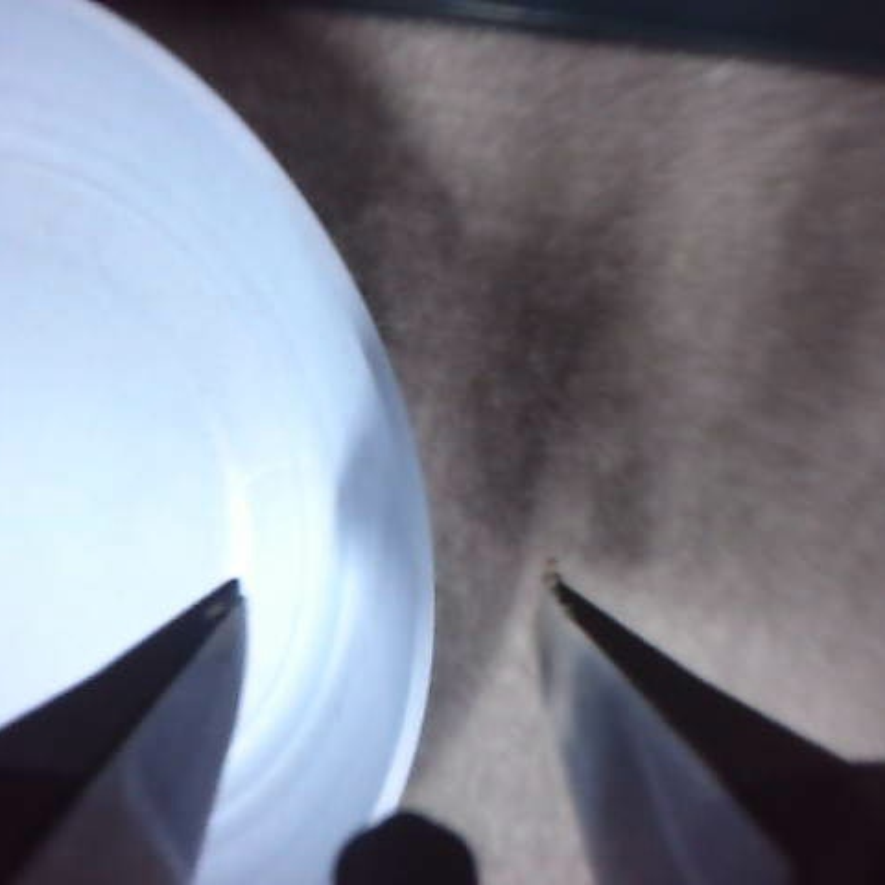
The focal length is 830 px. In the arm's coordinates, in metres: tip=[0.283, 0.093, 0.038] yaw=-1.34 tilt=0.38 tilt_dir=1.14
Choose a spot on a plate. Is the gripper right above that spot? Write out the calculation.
Plate: pixel (10, 367)
Where the gripper would land: (421, 612)
Gap right in the picture ≈ -0.089 m
Gap up in the picture ≈ 0.035 m
Picture right, in the arm's axes = (cos(yaw), sin(yaw)) = (cos(-1.34), sin(-1.34)) = (0.229, -0.973)
Picture up, in the arm's axes = (-sin(yaw), cos(yaw)) = (0.973, 0.229)
Move = gap right × picture right + gap up × picture up = -0.089 × (0.229, -0.973) + 0.035 × (0.973, 0.229) = (0.014, 0.095) m
Goal = tip + move = (0.283, 0.093) + (0.014, 0.095) = (0.297, 0.188) m
Distance to move = √(0.014² + 0.095²) = 0.096 m
Lined up (within 0.02 m)? 0.096 ≥ 0.02, so no
